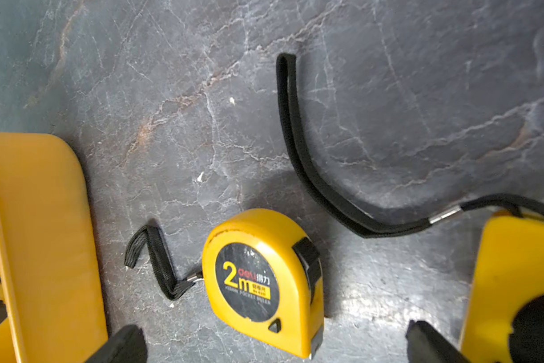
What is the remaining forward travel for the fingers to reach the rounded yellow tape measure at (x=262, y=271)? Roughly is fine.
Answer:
Something like 4 centimetres.
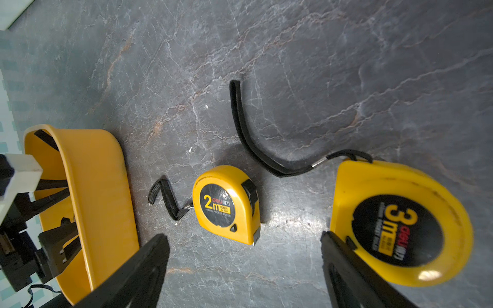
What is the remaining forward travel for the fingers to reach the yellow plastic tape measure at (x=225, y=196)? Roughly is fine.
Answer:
Something like 4 centimetres.
